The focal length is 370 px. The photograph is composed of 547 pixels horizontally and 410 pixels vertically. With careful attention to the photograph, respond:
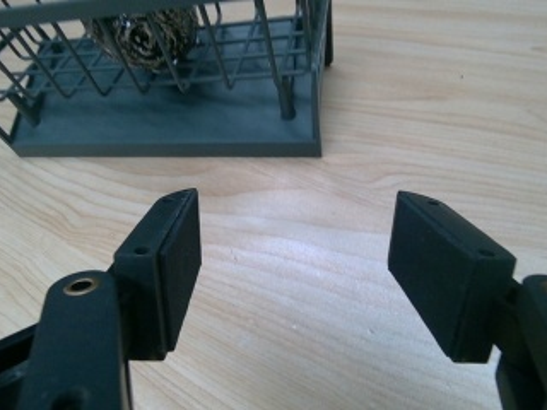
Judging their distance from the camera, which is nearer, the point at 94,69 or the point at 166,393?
the point at 166,393

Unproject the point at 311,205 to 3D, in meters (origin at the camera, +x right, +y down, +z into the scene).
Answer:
(0.020, 0.000, 0.200)

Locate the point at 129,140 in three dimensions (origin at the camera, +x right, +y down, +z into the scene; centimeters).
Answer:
(-9.5, -4.2, 24.1)

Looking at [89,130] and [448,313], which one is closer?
[448,313]

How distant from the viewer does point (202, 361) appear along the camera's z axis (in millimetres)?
162

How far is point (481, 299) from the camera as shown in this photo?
73 millimetres

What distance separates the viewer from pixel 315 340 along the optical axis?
0.16 m

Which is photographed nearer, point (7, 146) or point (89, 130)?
point (89, 130)

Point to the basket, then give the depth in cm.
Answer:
(161, 120), 24.0 cm

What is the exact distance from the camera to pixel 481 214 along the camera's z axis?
18.0 centimetres

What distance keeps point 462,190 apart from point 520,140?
4.7 centimetres

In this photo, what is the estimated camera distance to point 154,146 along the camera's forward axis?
9.35 inches

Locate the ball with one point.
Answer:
(144, 35)

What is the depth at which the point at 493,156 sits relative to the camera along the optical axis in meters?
0.20

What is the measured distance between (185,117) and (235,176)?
0.176 ft

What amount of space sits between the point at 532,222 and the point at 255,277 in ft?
0.43

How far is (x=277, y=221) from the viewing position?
0.650 feet

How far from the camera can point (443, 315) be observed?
0.08 metres
